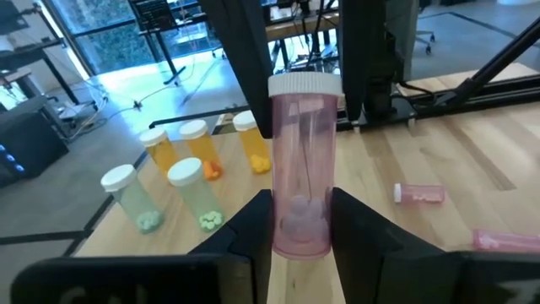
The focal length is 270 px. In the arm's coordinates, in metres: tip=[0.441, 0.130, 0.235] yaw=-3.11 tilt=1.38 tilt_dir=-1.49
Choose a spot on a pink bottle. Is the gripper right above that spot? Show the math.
Pink bottle: pixel (306, 93)
Spot straight below the gripper: (298, 202)
Error right in the picture ≈ 0.011 m
Error up in the picture ≈ -0.001 m
Picture right, in the arm's axes = (cos(yaw), sin(yaw)) = (cos(-3.11), sin(-3.11)) = (-1.000, -0.032)
Picture up, in the arm's axes = (-sin(yaw), cos(yaw)) = (0.032, -1.000)
Move = error right · picture right + error up · picture up = 0.011 · (-1.000, -0.032) + (-0.001) · (0.032, -1.000) = (-0.011, 0.001) m
New position = tip + move = (0.441, 0.130) + (-0.011, 0.001) = (0.430, 0.131) m
Distance to move = √((-0.011)² + 0.001²) = 0.011 m
Lined up (within 0.02 m)? 0.011 < 0.02, so yes
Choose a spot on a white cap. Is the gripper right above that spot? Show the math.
White cap: pixel (119, 177)
Spot straight below the gripper: (298, 202)
Error right in the picture ≈ -0.142 m
Error up in the picture ≈ 0.092 m
Picture right, in the arm's axes = (cos(yaw), sin(yaw)) = (cos(-3.11), sin(-3.11)) = (-1.000, -0.032)
Picture up, in the arm's axes = (-sin(yaw), cos(yaw)) = (0.032, -1.000)
Move = error right · picture right + error up · picture up = -0.142 · (-1.000, -0.032) + 0.092 · (0.032, -1.000) = (0.145, -0.087) m
New position = tip + move = (0.441, 0.130) + (0.145, -0.087) = (0.586, 0.043) m
Distance to move = √(0.145² + (-0.087)²) = 0.169 m
Lined up (within 0.02 m)? 0.169 ≥ 0.02, so no
